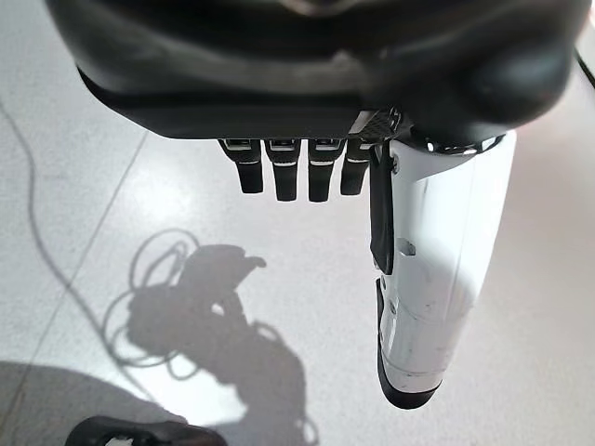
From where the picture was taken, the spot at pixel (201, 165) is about 0.437 m away.
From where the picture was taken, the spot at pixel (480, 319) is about 0.551 m away.
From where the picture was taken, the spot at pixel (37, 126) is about 0.368 m away.
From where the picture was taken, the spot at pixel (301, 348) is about 0.392 m away.
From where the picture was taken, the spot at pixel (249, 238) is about 0.425 m away.
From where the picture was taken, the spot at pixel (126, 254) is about 0.353 m away.
